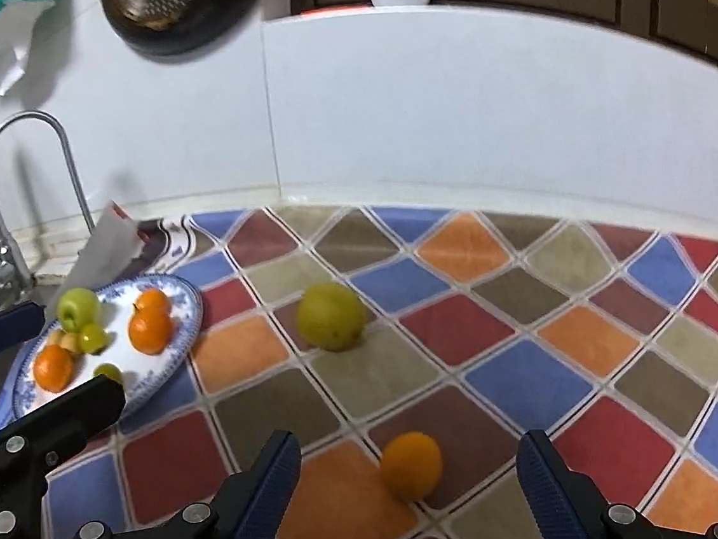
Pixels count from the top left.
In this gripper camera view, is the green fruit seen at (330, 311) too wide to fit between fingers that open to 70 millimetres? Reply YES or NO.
NO
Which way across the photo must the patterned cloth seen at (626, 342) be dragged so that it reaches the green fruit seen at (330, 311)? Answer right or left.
left
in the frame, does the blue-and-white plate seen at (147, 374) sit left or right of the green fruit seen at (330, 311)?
left
